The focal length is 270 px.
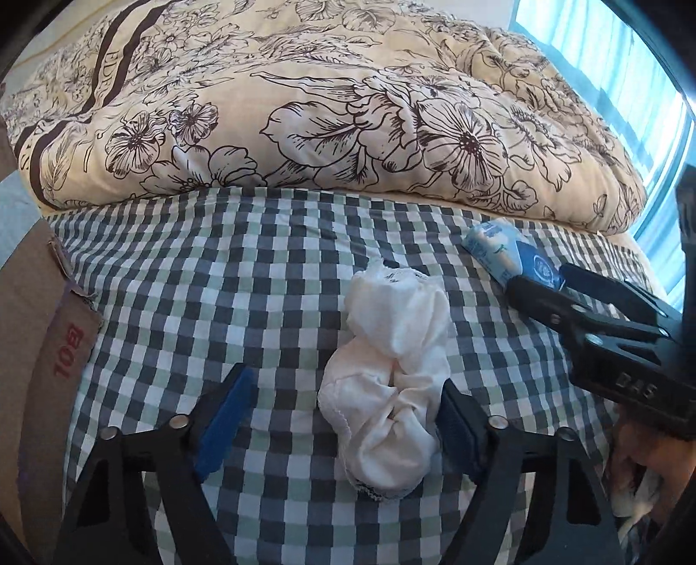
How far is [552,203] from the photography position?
18.6 cm

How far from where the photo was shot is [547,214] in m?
0.194

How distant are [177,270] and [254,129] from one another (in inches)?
4.37

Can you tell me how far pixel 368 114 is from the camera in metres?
0.159

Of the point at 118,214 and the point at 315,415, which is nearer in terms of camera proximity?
the point at 315,415

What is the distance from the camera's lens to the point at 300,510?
0.263ft

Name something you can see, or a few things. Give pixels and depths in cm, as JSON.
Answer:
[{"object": "checked bedcover", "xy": [218, 304], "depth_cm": 13.3}]

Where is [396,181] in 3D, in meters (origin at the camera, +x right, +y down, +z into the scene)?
(0.045, -0.088, 0.186)

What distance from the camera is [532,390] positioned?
11.4 cm

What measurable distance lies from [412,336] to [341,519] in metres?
0.079

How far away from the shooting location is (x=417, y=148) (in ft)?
0.551

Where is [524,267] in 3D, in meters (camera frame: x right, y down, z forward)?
(0.118, -0.020, 0.138)

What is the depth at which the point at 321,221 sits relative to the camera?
17.1 cm

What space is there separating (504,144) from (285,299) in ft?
0.728

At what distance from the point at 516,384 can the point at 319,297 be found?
119mm

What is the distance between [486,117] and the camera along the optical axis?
0.172 metres

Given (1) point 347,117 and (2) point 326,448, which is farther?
(1) point 347,117
